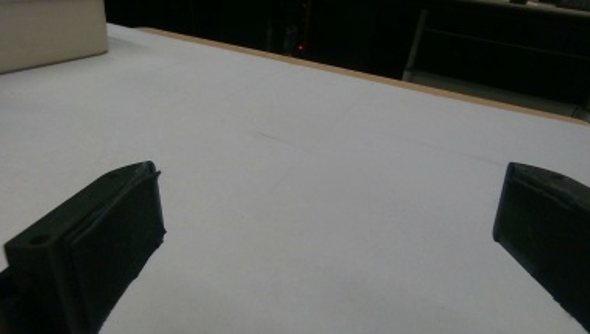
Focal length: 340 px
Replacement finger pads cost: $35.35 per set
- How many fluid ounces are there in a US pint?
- 16 US fluid ounces
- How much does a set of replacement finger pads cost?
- $35.35 per set
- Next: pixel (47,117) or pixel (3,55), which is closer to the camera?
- pixel (47,117)
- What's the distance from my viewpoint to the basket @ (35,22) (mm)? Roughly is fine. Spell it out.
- three hundred fifty-two millimetres
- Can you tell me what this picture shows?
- Two dark gripper fingers reach over a white tabletop, with part of a cream-coloured container at the upper left and a dark background beyond the table's edge.
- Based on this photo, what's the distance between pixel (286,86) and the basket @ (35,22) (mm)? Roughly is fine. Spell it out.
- two hundred seventy millimetres
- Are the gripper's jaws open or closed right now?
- The jaws are wide open with nothing between them.
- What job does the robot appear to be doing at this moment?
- No clear task; it's hovering over a table
